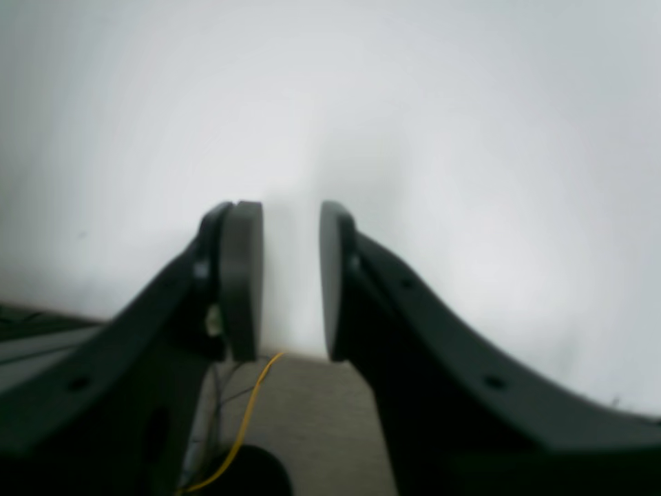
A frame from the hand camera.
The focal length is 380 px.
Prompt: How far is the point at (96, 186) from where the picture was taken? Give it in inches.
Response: 6.8 inches

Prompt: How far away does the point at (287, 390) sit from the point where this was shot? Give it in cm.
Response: 83.2 centimeters

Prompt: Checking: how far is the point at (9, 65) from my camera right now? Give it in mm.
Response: 173 millimeters

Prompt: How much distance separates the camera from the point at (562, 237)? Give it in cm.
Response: 19.7 centimeters

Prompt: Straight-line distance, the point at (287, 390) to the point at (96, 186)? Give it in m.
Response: 0.746 meters

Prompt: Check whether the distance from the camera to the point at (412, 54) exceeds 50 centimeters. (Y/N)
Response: N

